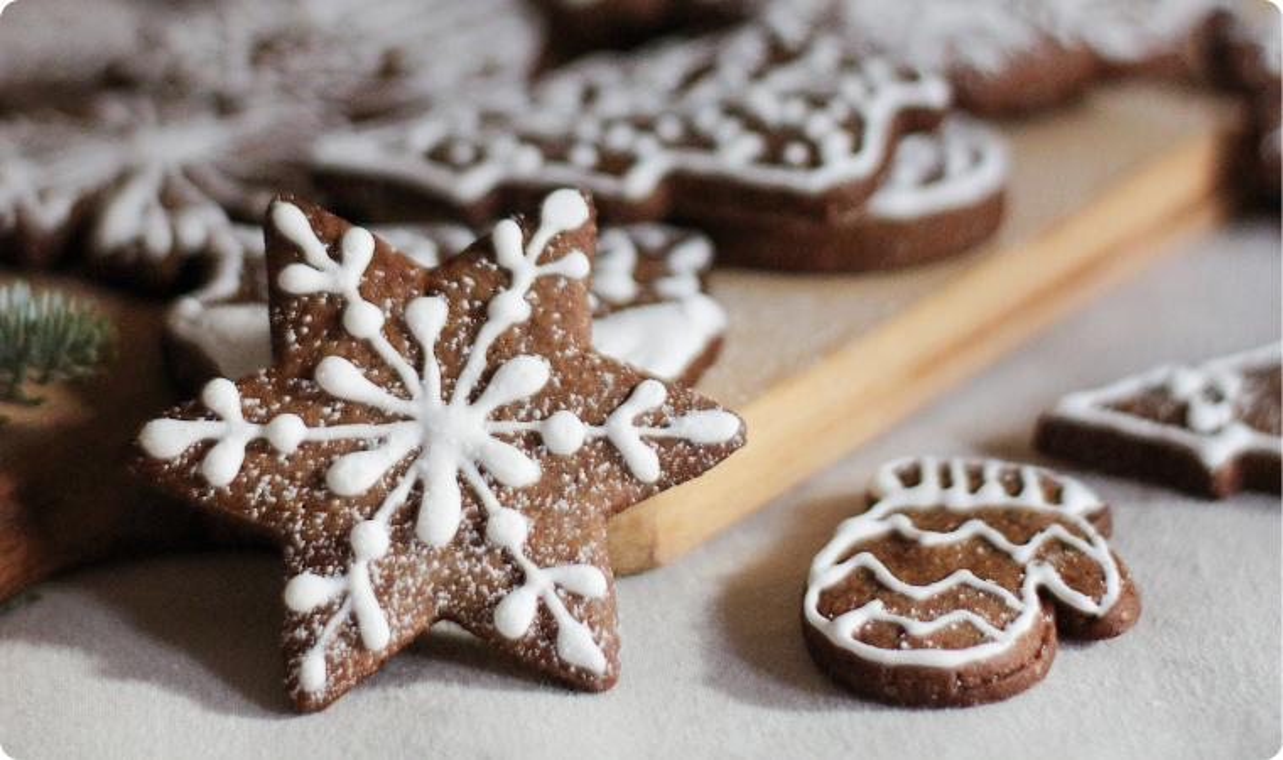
Tell me the distance from the camera to the decorated cookie with dot pattern seen at (x=664, y=147). Use centimeters. Round it. Return JSON. -> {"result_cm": 27}
will need to grip the star-shaped gingerbread cookie seen at (x=436, y=445), how wide is it
Use centimeters. Round it. Return JSON. -> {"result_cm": 7}
what is distance between the star-shaped gingerbread cookie seen at (x=436, y=445) and the decorated cookie with dot pattern seen at (x=664, y=147)
Use centimeters. Round it. Return JSON. -> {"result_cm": 8}
Which is at less depth: the wooden board seen at (x=941, y=311) or the star-shaped gingerbread cookie seen at (x=436, y=445)? Return JSON. -> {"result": "star-shaped gingerbread cookie"}
what length is the decorated cookie with dot pattern seen at (x=664, y=147)
Use centimeters. Round it. Return JSON. -> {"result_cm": 10}
